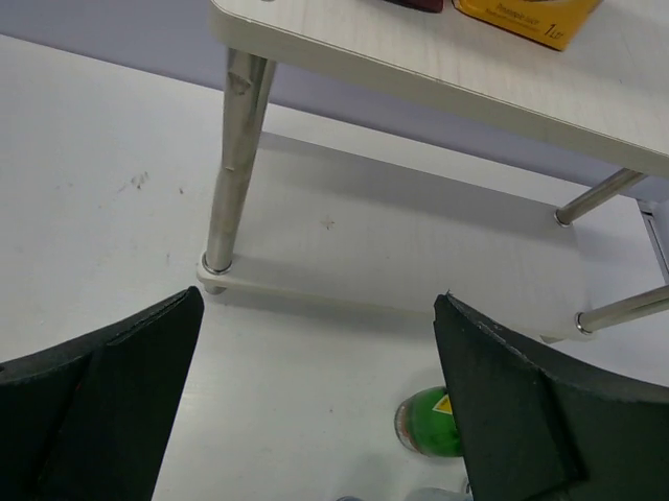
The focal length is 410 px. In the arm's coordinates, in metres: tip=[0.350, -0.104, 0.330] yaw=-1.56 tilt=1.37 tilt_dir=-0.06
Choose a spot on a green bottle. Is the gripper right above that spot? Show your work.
Green bottle: pixel (425, 430)
Spot straight below the gripper: (226, 405)
Gap right in the picture ~ 0.184 m
Gap up in the picture ~ -0.021 m
Picture right, in the arm's axes = (cos(yaw), sin(yaw)) = (cos(-1.56), sin(-1.56)) = (0.011, -1.000)
Picture up, in the arm's axes = (-sin(yaw), cos(yaw)) = (1.000, 0.011)
Move = gap right * picture right + gap up * picture up = 0.184 * (0.011, -1.000) + (-0.021) * (1.000, 0.011) = (-0.019, -0.184) m
New position = tip + move = (0.350, -0.104) + (-0.019, -0.184) = (0.331, -0.288) m
Distance to move = sqrt((-0.019)**2 + (-0.184)**2) = 0.185 m
Lined up (within 0.02 m)? 0.185 >= 0.02, so no
